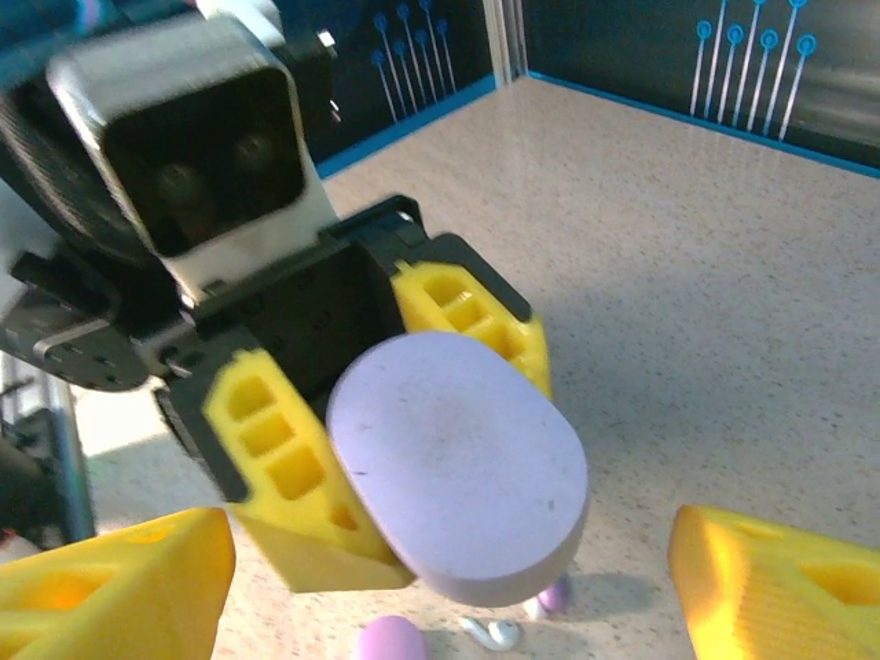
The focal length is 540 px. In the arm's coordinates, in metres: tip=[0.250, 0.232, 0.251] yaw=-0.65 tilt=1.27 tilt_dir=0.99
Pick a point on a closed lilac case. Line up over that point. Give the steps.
Closed lilac case: at (461, 468)
Where the gripper would land: (450, 537)
Error right in the image ≈ 0.003 m
Error up in the image ≈ 0.012 m
Image right, in the arm's axes = (cos(yaw), sin(yaw)) = (cos(-0.65), sin(-0.65)) = (0.796, -0.605)
Image up, in the arm's axes = (-sin(yaw), cos(yaw)) = (0.605, 0.796)
Move = error right × image right + error up × image up = 0.003 × (0.796, -0.605) + 0.012 × (0.605, 0.796) = (0.010, 0.008) m
Goal = tip + move = (0.250, 0.232) + (0.010, 0.008) = (0.260, 0.240) m
Length of the move = √(0.010² + 0.008²) = 0.013 m
Lined up before moving (within 0.02 m)? 0.013 < 0.02, so yes
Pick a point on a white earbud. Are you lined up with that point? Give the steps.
White earbud: at (488, 633)
Where the gripper would land: (450, 537)
Error right in the image ≈ -0.025 m, after correcting for the viewing angle (in raw pixels, the point is right of the landing spot)
Error up in the image ≈ 0.055 m, after correcting for the viewing angle (in raw pixels, the point is below the landing spot)
Image right, in the arm's axes = (cos(yaw), sin(yaw)) = (cos(-0.65), sin(-0.65)) = (0.796, -0.605)
Image up, in the arm's axes = (-sin(yaw), cos(yaw)) = (0.605, 0.796)
Move = error right × image right + error up × image up = -0.025 × (0.796, -0.605) + 0.055 × (0.605, 0.796) = (0.013, 0.059) m
Goal = tip + move = (0.250, 0.232) + (0.013, 0.059) = (0.263, 0.291) m
Length of the move = √(0.013² + 0.059²) = 0.060 m
Lined up (within 0.02 m)? 0.060 ≥ 0.02, so no
